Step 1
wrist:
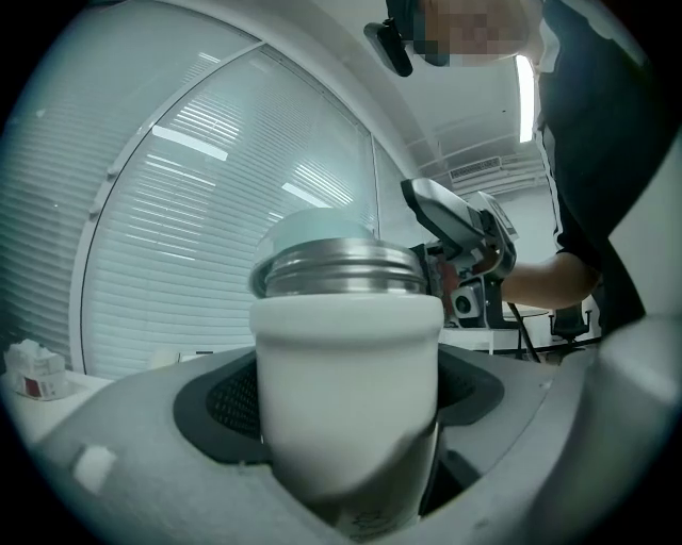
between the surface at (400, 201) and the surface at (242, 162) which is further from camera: surface at (400, 201)
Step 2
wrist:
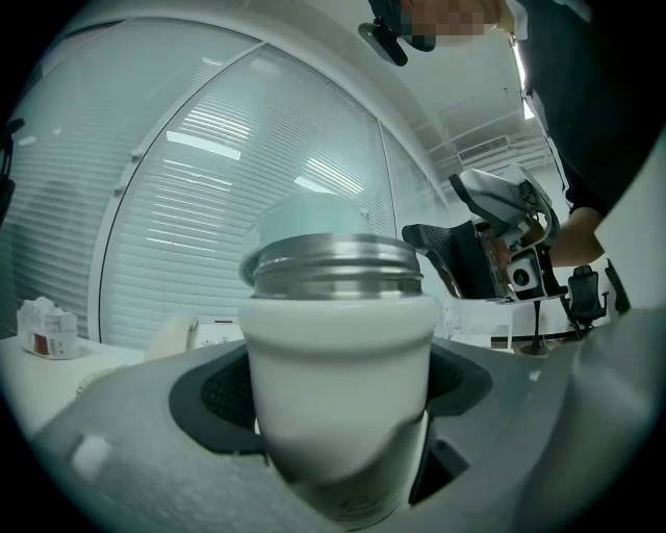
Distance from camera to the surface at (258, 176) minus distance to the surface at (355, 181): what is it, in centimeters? -28.9
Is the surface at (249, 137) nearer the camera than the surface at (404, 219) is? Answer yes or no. Yes
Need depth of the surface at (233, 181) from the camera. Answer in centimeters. 35.9
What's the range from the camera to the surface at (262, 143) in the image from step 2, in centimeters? 42.2
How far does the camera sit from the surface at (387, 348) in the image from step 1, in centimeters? 7.6
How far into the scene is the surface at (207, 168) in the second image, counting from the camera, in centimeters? 31.2
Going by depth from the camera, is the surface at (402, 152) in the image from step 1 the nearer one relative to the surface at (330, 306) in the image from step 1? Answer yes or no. No
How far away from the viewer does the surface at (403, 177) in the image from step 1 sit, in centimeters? 159.4
